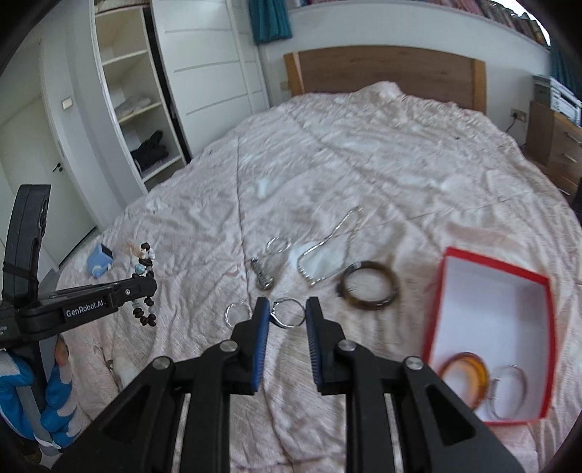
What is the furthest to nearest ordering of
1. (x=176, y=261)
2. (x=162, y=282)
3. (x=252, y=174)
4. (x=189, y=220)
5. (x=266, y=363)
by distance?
(x=252, y=174), (x=189, y=220), (x=176, y=261), (x=162, y=282), (x=266, y=363)

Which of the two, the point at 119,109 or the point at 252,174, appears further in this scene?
the point at 119,109

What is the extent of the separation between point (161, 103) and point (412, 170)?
1.315 meters

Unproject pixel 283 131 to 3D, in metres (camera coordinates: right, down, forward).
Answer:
(-0.017, -0.475, 0.853)

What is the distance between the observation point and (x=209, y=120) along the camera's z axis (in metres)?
1.216

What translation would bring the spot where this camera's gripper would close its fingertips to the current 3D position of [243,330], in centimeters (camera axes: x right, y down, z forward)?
(-2.0, -0.1, -4.2)

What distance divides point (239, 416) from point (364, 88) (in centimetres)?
147.5

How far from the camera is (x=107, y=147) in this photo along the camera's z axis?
813 mm

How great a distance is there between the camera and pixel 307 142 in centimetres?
70.1

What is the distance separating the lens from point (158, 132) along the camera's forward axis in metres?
1.099

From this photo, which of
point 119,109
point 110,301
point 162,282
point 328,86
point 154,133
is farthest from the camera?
point 328,86

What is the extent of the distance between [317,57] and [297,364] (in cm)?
189.3

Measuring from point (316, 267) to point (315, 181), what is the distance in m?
0.249

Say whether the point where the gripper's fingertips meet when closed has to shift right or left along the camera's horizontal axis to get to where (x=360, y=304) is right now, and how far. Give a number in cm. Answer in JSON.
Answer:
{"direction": "right", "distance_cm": 8.5}

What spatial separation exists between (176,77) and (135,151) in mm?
503

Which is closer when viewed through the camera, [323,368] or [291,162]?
[323,368]

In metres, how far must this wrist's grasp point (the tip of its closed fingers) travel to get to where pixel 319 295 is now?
0.151

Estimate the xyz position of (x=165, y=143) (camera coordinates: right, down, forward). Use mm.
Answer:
(-776, -645, 1159)

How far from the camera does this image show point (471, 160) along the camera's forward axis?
0.499 m

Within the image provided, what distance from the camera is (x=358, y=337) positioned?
222 millimetres

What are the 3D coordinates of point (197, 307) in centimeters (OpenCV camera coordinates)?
(-13.1, 9.1, 29.7)

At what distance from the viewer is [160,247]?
1.339 feet

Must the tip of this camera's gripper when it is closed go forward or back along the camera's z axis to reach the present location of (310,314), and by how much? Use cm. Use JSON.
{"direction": "back", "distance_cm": 2.7}

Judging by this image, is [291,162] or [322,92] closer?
[291,162]

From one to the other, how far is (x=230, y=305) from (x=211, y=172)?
555 mm

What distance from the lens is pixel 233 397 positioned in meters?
0.201

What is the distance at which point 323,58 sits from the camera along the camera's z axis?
4.079ft
